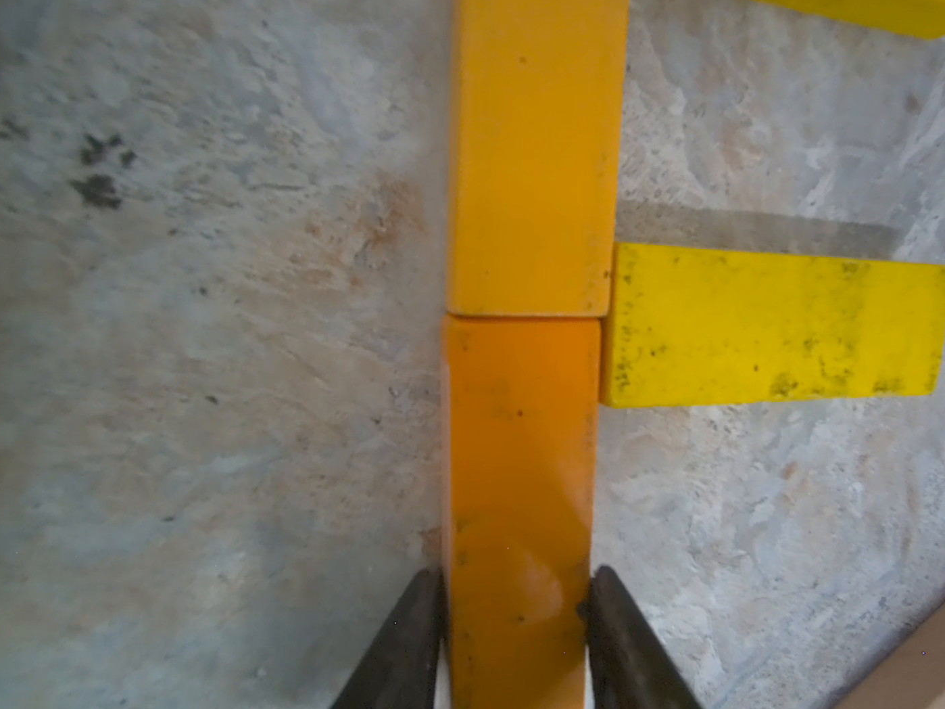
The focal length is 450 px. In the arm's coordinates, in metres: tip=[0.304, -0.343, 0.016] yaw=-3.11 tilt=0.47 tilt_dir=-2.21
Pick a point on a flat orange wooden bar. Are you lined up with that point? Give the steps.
Flat orange wooden bar: at (522, 463)
Going straight down, the gripper lands at: (515, 581)
Offset right in the picture: about -0.003 m
Offset up in the picture: about 0.029 m
Picture right, in the arm's axes = (cos(yaw), sin(yaw)) = (cos(-3.11), sin(-3.11)) = (-1.000, -0.032)
Picture up, in the arm's axes = (-sin(yaw), cos(yaw)) = (0.032, -1.000)
Move = offset right * picture right + offset up * picture up = -0.003 * (-1.000, -0.032) + 0.029 * (0.032, -1.000) = (0.004, -0.029) m
Goal = tip + move = (0.304, -0.343) + (0.004, -0.029) = (0.308, -0.372) m
Length of the move = sqrt(0.004^2 + (-0.029)^2) = 0.029 m
Lined up (within 0.02 m)? 0.029 >= 0.02, so no
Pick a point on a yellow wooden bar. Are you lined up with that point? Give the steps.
Yellow wooden bar: at (776, 333)
Going straight down, the gripper lands at: (515, 581)
Offset right in the picture: about 0.053 m
Offset up in the picture: about 0.048 m
Picture right, in the arm's axes = (cos(yaw), sin(yaw)) = (cos(-3.11), sin(-3.11)) = (-1.000, -0.032)
Picture up, in the arm's axes = (-sin(yaw), cos(yaw)) = (0.032, -1.000)
Move = offset right * picture right + offset up * picture up = 0.053 * (-1.000, -0.032) + 0.048 * (0.032, -1.000) = (-0.051, -0.050) m
Goal = tip + move = (0.304, -0.343) + (-0.051, -0.050) = (0.253, -0.393) m
Length of the move = sqrt((-0.051)^2 + (-0.050)^2) = 0.071 m
Lined up (within 0.02 m)? 0.071 >= 0.02, so no
